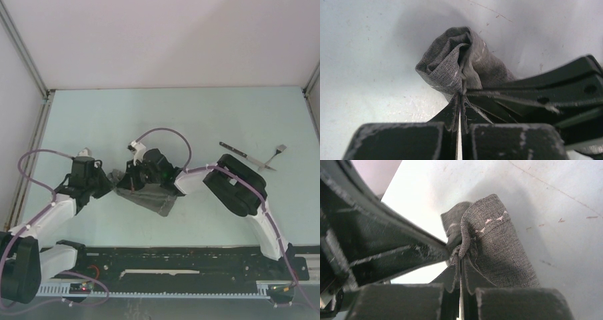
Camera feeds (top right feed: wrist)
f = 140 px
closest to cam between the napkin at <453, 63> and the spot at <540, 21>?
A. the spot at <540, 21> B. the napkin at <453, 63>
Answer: B. the napkin at <453, 63>
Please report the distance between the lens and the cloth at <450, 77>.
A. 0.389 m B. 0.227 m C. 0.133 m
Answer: C. 0.133 m
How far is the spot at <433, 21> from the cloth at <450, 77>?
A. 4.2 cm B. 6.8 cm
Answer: B. 6.8 cm
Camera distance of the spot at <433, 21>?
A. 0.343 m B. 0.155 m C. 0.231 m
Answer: B. 0.155 m
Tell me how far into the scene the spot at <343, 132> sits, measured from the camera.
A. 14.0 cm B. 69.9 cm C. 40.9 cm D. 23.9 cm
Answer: A. 14.0 cm
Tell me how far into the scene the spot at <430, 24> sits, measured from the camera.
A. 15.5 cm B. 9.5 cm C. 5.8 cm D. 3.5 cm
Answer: A. 15.5 cm
